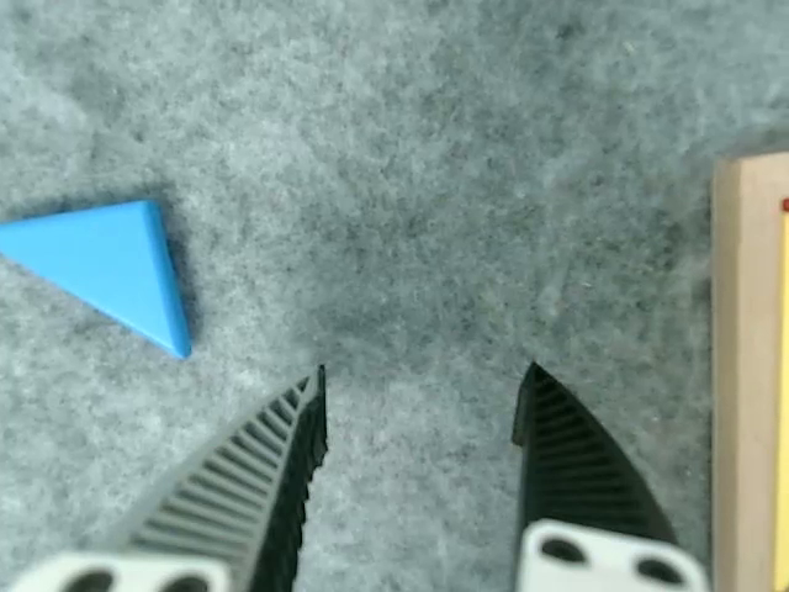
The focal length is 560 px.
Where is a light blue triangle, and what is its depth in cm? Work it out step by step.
Pixel: (111, 267)
Edge pixels: (87, 302), (147, 200)
Size in pixels = √((147 - 87)² + (302 - 200)²) = 118 px
Actual size ≈ 2.4 cm
Depth = focal length × actual size / size in pixels = 560 × 2.4 / 118 = 11.4 cm
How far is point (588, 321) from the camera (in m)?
0.123
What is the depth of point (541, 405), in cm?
10.7
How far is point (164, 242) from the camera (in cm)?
11.4
